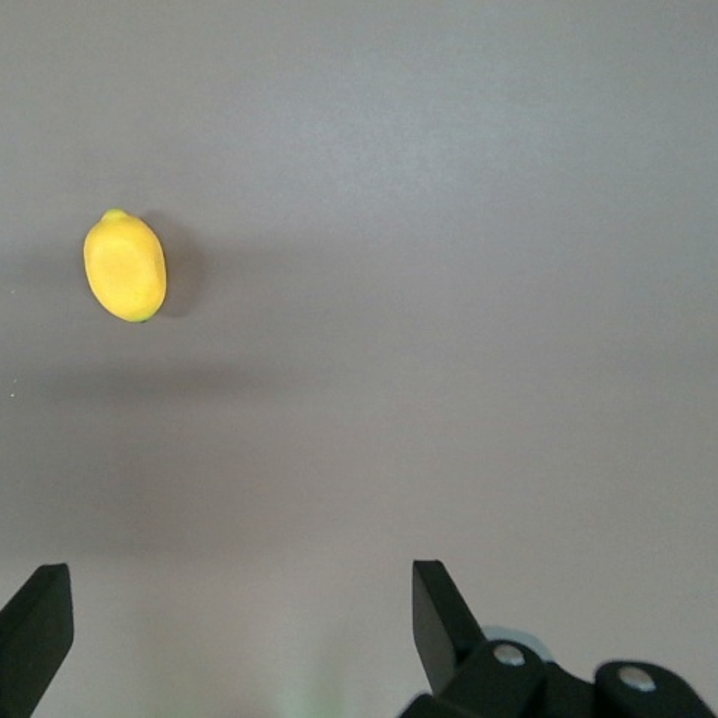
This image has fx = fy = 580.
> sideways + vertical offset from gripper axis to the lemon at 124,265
108 millimeters to the left and 100 millimeters up.
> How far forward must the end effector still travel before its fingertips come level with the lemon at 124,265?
302 millimeters.
